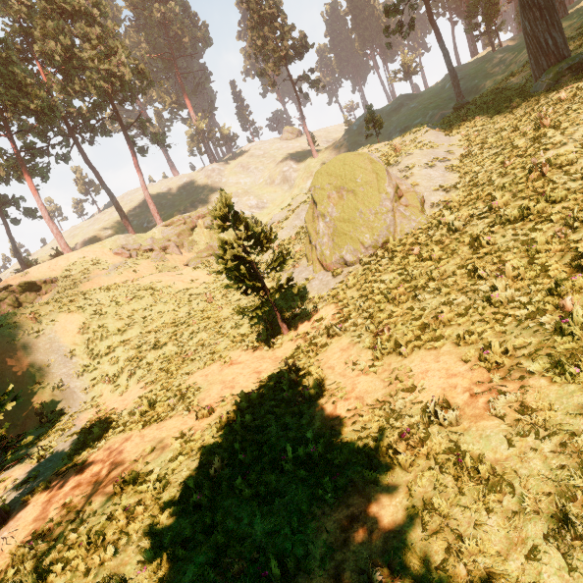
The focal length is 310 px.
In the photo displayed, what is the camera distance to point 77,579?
549cm

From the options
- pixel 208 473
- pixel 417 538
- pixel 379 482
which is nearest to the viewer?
pixel 417 538

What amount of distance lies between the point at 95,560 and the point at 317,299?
10.4m

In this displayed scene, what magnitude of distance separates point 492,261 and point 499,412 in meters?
5.58

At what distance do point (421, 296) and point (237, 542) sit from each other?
7.68 metres

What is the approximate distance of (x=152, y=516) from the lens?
20.5ft

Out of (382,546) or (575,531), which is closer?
(575,531)

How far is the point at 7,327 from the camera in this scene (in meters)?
17.9

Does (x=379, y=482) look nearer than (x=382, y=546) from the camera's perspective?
No

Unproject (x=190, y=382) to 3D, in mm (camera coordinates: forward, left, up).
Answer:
(12952, 4196, -3784)

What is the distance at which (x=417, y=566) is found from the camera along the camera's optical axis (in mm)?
3794

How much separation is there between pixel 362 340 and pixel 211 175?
61.2 meters

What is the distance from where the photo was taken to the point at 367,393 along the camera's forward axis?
7317mm

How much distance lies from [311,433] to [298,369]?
12.0 feet

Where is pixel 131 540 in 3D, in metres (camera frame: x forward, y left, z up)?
(5.93, 3.11, -4.81)

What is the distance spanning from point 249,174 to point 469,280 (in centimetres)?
5641

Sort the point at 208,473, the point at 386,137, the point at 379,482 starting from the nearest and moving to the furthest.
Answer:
1. the point at 379,482
2. the point at 208,473
3. the point at 386,137

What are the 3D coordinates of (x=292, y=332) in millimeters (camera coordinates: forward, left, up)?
(13303, -57, -1732)

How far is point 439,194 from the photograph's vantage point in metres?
14.7

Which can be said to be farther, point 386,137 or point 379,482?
point 386,137

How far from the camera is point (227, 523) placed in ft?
18.4

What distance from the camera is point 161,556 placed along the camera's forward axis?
5.40 meters

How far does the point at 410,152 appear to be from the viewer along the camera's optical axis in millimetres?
17715
